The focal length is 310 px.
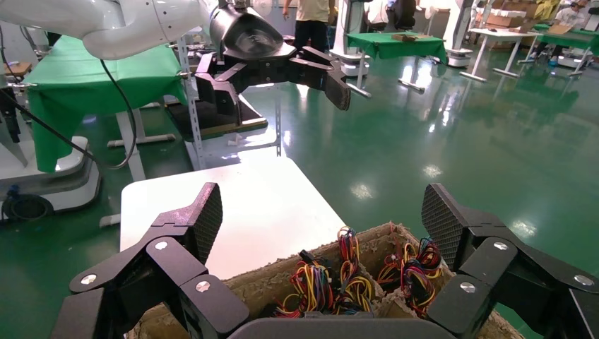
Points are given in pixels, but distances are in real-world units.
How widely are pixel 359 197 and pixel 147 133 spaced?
1854 mm

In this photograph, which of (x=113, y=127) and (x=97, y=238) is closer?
(x=97, y=238)

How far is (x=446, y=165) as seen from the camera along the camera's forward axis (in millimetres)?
2476

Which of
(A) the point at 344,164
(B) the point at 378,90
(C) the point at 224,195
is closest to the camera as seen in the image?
(C) the point at 224,195

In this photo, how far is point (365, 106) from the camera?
3445 millimetres

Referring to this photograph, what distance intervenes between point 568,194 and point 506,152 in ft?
1.960

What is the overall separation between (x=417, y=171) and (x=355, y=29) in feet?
8.339

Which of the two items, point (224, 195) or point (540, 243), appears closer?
point (224, 195)

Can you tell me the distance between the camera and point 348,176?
2.266 m

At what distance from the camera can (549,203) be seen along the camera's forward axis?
214.7cm

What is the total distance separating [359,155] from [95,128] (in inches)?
90.74

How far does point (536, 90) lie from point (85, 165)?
5.323 m

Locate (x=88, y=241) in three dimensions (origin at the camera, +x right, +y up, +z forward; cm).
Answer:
(-113.6, -36.4, 162.8)

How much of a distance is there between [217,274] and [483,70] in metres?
5.570

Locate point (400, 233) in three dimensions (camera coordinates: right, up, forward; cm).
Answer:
(15.4, -9.5, 48.3)

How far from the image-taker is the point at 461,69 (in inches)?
195.89

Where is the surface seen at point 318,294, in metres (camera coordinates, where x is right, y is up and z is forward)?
(0.021, -0.147, 0.371)

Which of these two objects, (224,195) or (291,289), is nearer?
(291,289)

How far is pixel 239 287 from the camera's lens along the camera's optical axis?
0.393m

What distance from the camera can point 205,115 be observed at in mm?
2006

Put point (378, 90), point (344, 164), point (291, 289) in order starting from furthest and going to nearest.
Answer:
point (378, 90) > point (344, 164) > point (291, 289)

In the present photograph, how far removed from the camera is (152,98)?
136.3 cm

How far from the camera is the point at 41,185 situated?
164.5 centimetres
